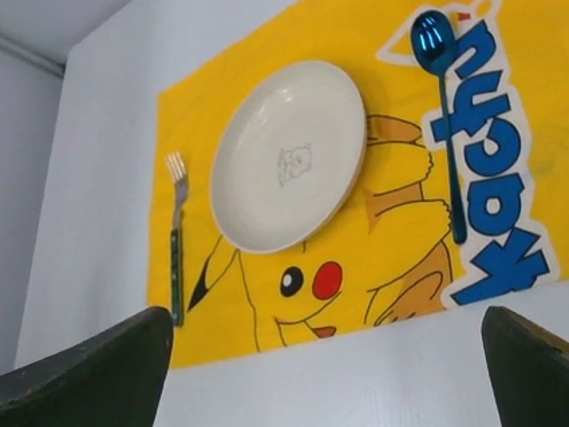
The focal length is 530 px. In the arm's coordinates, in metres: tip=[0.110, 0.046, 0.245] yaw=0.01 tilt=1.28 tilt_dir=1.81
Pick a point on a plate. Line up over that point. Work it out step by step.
Plate: pixel (288, 157)
Spot straight below the gripper: (553, 372)
Offset right in the picture ≈ -0.229 m
Offset up in the picture ≈ 0.222 m
Picture right, in the arm's axes = (cos(yaw), sin(yaw)) = (cos(0.01), sin(0.01)) = (1.000, 0.010)
Picture up, in the arm's axes = (-sin(yaw), cos(yaw)) = (-0.010, 1.000)
Move = offset right · picture right + offset up · picture up = -0.229 · (1.000, 0.010) + 0.222 · (-0.010, 1.000) = (-0.231, 0.220) m
Goal = tip + move = (0.110, 0.046) + (-0.231, 0.220) = (-0.121, 0.266) m
Distance to move = √((-0.231)² + 0.220²) = 0.319 m
Lined up before the move (within 0.02 m)? 0.319 ≥ 0.02, so no
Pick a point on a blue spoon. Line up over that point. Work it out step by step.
Blue spoon: pixel (431, 39)
Spot straight below the gripper: (553, 372)
Offset right in the picture ≈ -0.059 m
Offset up in the picture ≈ 0.274 m
Picture right, in the arm's axes = (cos(yaw), sin(yaw)) = (cos(0.01), sin(0.01)) = (1.000, 0.010)
Picture up, in the arm's axes = (-sin(yaw), cos(yaw)) = (-0.010, 1.000)
Move = offset right · picture right + offset up · picture up = -0.059 · (1.000, 0.010) + 0.274 · (-0.010, 1.000) = (-0.062, 0.273) m
Goal = tip + move = (0.110, 0.046) + (-0.062, 0.273) = (0.048, 0.319) m
Distance to move = √((-0.062)² + 0.273²) = 0.280 m
Lined up before the move (within 0.02 m)? 0.280 ≥ 0.02, so no
